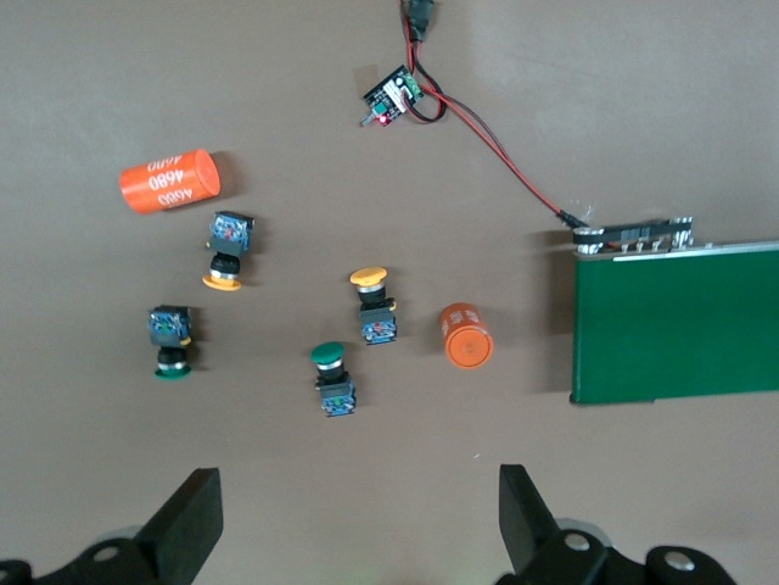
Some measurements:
How far should the jaws open to grab the orange cylinder seen at x=166, y=183 in cm? 4.6cm
How long is the orange cylinder seen at x=166, y=183 from one end to the other in cm? 9.0cm
